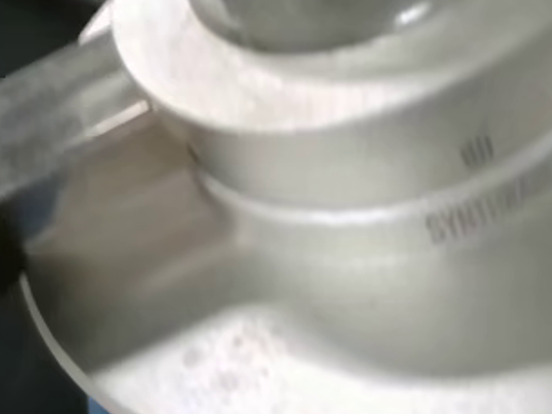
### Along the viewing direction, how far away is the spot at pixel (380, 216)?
Roughly 149 mm from the viewpoint.

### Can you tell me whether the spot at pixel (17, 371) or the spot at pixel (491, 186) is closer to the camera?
The spot at pixel (491, 186) is in front.

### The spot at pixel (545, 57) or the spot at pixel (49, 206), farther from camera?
The farther one is the spot at pixel (49, 206).

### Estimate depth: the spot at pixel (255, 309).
158 mm.

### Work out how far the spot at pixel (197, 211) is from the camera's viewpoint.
Roughly 171 mm.

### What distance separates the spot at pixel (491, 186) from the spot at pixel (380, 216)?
It's about 15 mm.

